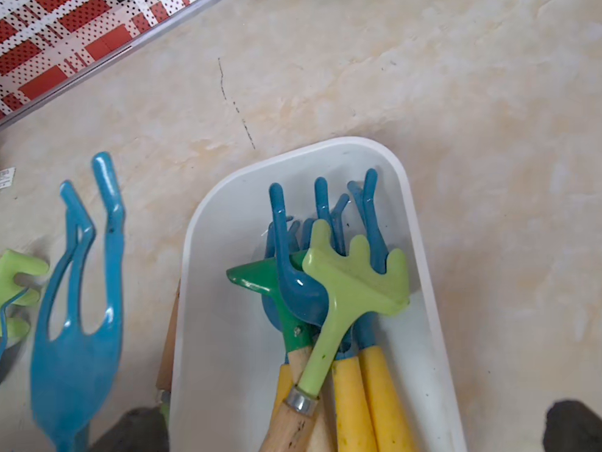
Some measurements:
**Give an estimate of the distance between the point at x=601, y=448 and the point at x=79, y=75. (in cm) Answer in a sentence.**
In the real scene, the point at x=601, y=448 and the point at x=79, y=75 are separated by 70.7 centimetres, point to point.

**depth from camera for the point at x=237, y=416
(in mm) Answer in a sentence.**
The z-distance from the camera to the point at x=237, y=416 is 295 millimetres.

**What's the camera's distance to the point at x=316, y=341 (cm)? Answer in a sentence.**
The point at x=316, y=341 lies at roughly 25.3 centimetres from the camera.

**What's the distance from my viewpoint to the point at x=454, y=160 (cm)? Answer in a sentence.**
Looking through the camera, the point at x=454, y=160 is about 31.6 centimetres away.

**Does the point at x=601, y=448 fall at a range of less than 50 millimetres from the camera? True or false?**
false

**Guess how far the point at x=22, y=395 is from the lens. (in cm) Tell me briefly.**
The point at x=22, y=395 is at a depth of 40.5 centimetres.

